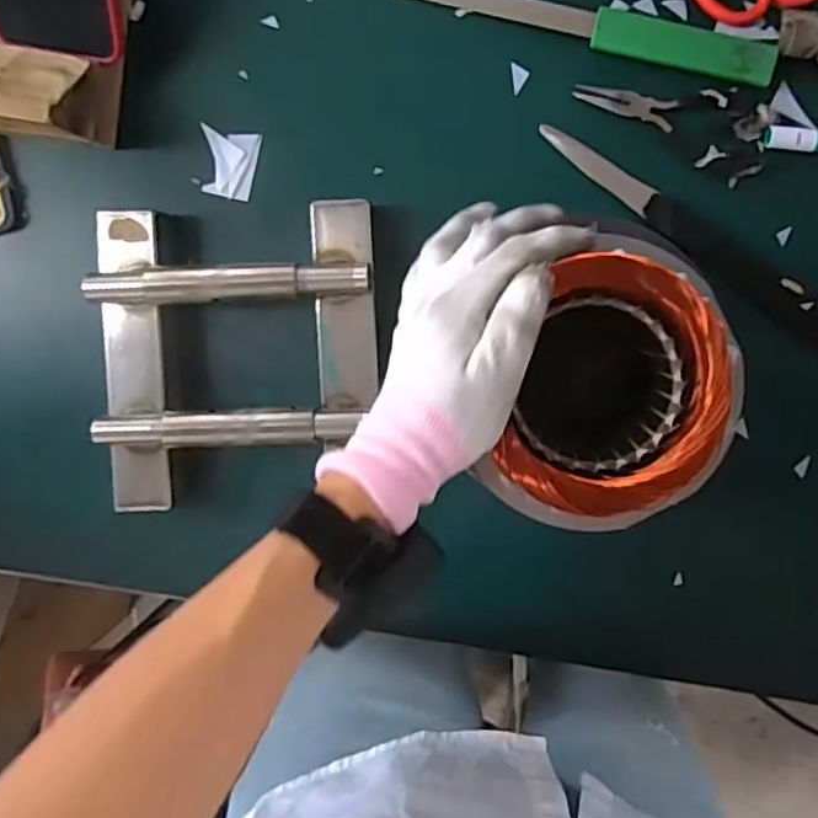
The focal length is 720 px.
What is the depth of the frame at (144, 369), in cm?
47.0
